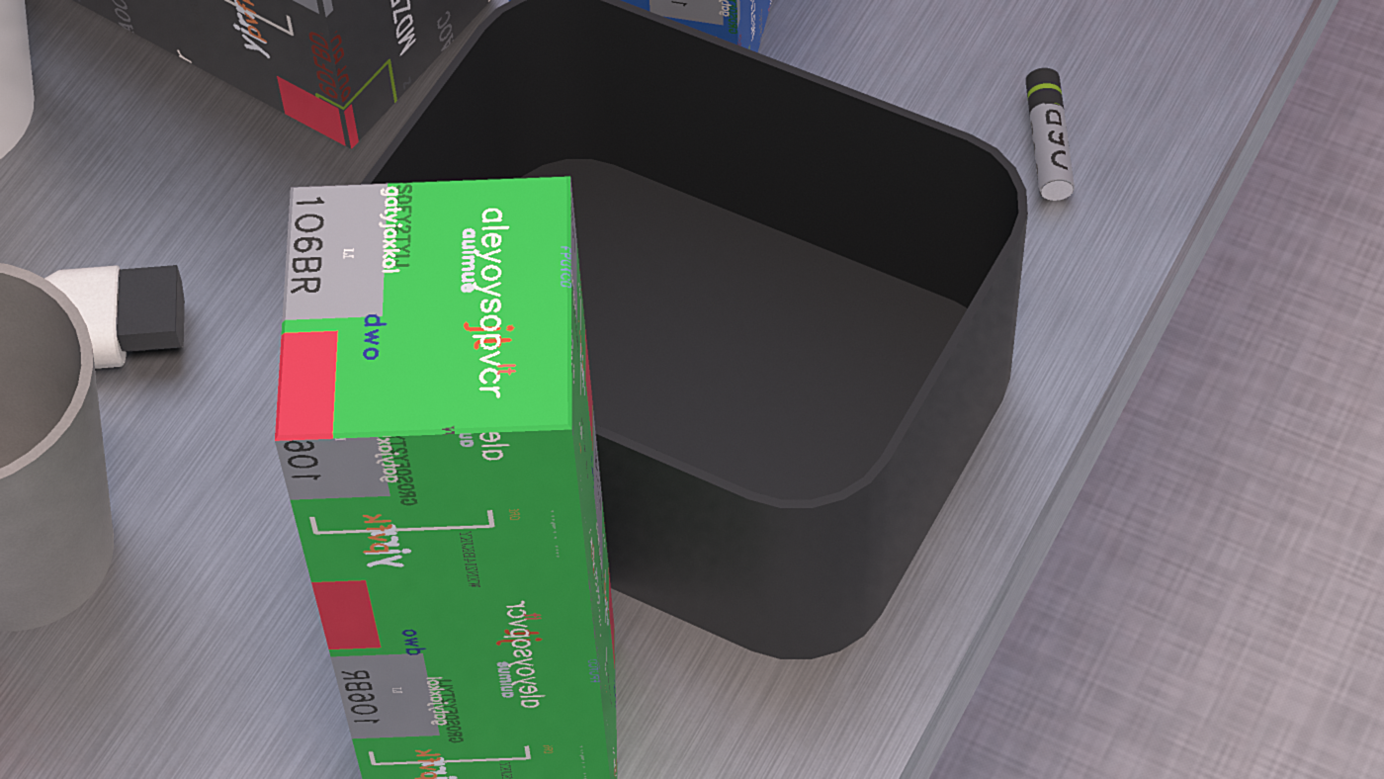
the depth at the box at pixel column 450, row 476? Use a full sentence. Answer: Looking through the camera, the box at pixel column 450, row 476 is about 61.8cm away.
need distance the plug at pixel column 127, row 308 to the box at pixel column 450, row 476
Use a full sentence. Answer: Measured point to point, the plug at pixel column 127, row 308 and the box at pixel column 450, row 476 are 26.6cm apart.
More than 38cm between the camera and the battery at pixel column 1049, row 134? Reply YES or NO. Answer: YES
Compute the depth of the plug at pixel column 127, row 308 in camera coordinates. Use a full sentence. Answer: From the viewpoint of this photo, the plug at pixel column 127, row 308 is 85.5cm away.
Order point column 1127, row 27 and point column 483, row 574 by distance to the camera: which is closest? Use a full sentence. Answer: For point column 1127, row 27 versus point column 483, row 574, closer to the camera is point column 483, row 574.
